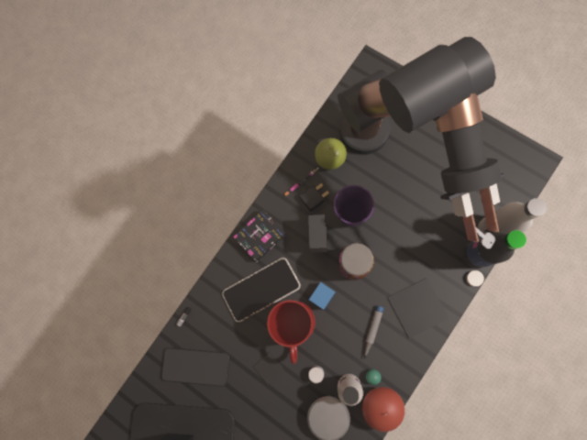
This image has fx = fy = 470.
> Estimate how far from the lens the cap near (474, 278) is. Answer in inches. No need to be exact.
39 inches
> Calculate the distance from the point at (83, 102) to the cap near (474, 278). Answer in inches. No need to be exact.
76 inches
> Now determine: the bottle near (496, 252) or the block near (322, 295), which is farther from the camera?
the block
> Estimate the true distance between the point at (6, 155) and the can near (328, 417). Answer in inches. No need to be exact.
78 inches
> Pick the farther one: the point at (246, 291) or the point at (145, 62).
the point at (145, 62)
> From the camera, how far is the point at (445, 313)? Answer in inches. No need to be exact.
39 inches
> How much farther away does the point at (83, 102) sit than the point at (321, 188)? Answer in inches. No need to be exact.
44 inches
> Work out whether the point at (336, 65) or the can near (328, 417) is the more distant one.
the point at (336, 65)
